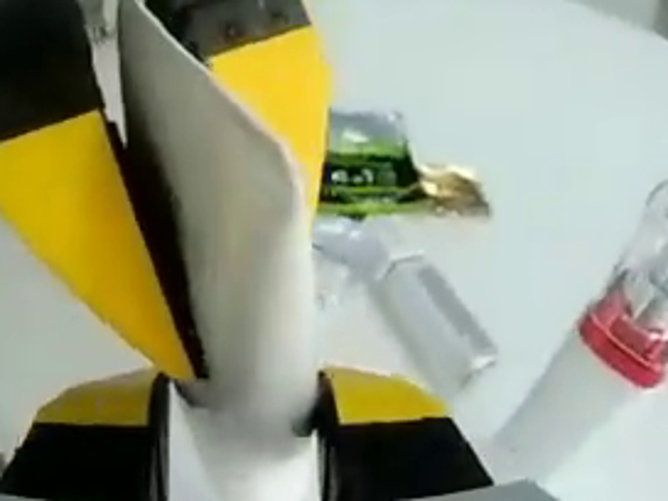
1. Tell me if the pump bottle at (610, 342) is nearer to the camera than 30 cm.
Yes
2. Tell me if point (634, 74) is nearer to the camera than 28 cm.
No
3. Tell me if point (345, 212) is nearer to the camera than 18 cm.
No
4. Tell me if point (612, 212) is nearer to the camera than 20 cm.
No
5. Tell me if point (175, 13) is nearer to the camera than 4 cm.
No
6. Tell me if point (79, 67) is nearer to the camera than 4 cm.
No
